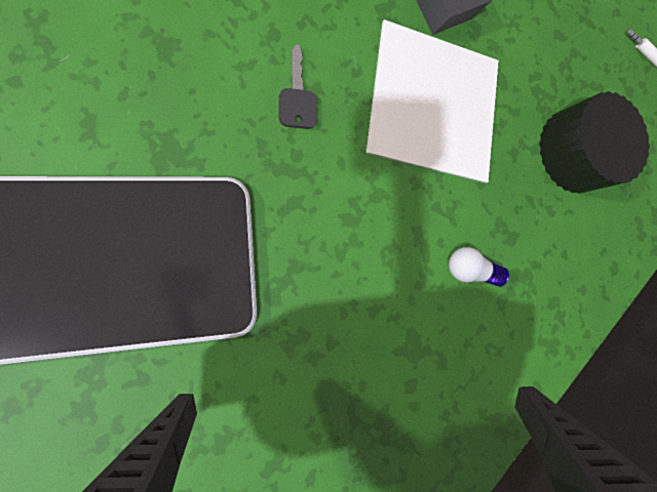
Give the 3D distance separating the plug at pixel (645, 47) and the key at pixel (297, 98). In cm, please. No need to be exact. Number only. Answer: 26
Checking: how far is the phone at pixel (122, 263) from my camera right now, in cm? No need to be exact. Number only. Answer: 18
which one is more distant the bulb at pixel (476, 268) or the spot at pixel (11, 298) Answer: bulb at pixel (476, 268)
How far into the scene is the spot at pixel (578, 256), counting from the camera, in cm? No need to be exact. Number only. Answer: 27
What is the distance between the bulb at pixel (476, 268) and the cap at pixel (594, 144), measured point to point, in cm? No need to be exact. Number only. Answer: 10
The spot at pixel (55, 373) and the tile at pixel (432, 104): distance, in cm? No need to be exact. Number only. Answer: 23
